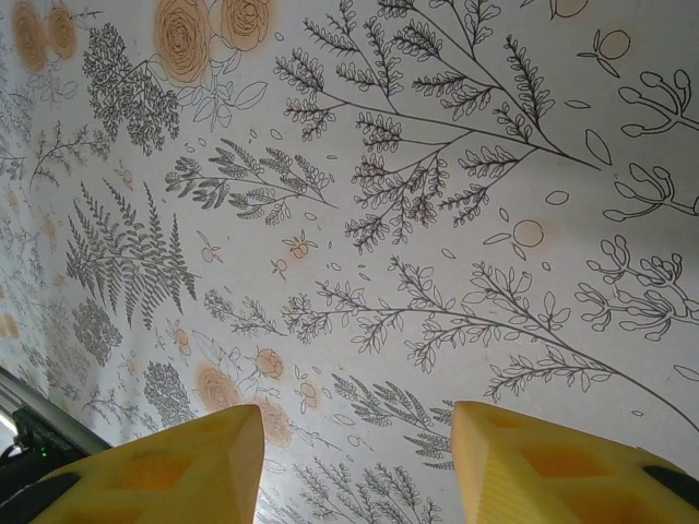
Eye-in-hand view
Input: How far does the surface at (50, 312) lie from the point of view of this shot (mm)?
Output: That's 363 mm.
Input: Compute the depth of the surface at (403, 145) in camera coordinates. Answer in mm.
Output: About 148 mm.
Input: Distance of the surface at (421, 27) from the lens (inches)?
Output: Roughly 5.3 in.
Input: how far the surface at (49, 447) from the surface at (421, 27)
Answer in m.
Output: ~0.538 m
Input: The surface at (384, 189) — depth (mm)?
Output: Maybe 157 mm.
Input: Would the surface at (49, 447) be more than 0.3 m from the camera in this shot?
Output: Yep.
